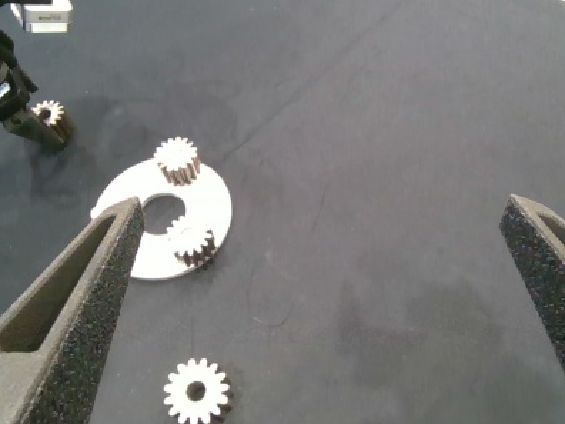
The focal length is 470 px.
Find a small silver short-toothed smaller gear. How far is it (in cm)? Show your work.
Position in the image: (177, 159)
Edge pixels: (168, 140), (190, 183)
Apparent size = √((190 - 168)² + (183 - 140)²) = 48 px
True size ≈ 4.9 cm
Distance = focal length · true size / apparent size = 470 · 4.9 / 48 = 48.0 cm
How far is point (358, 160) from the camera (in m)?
0.486
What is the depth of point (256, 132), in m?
0.514
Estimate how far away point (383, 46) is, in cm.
56.9
